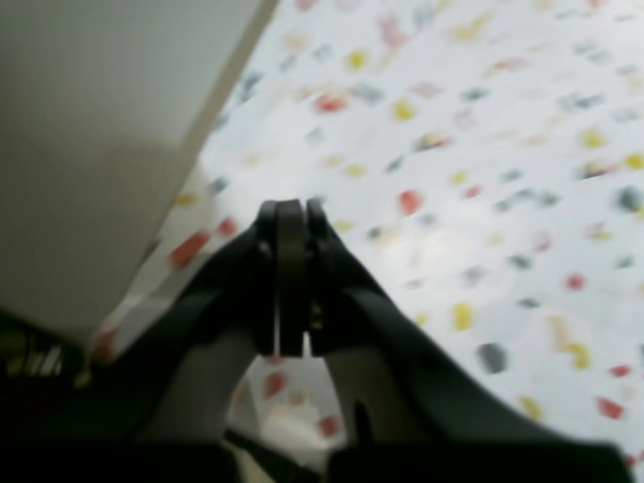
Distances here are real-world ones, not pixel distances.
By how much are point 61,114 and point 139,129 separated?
0.043m

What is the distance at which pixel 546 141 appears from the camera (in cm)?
20.6

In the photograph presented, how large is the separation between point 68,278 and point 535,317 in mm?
231

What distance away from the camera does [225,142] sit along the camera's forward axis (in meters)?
0.177

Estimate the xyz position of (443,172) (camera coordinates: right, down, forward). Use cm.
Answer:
(6.3, -3.6, 19.8)

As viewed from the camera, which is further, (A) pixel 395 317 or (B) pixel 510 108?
(B) pixel 510 108

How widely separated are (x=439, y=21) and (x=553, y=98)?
7.5 cm

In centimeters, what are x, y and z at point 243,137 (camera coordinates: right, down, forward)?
(-3.9, -5.2, 18.0)

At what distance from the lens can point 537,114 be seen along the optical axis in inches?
8.19

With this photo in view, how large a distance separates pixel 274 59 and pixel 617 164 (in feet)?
0.620

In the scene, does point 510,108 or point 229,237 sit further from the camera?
point 510,108

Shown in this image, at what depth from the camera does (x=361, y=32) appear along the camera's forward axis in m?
0.205

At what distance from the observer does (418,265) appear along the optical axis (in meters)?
0.187

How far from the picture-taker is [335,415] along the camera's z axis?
15.8 cm

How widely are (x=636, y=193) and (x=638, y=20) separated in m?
0.106

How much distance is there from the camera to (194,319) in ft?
0.229

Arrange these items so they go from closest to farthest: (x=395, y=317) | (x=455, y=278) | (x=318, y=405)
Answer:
(x=395, y=317) → (x=318, y=405) → (x=455, y=278)

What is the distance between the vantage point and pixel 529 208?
0.198 metres

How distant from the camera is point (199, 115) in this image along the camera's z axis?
7.50 inches

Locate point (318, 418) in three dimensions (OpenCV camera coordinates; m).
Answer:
(-0.002, 0.076, 0.156)

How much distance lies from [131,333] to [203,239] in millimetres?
52

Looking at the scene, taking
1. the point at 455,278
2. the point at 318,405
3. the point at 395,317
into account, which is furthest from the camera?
the point at 455,278
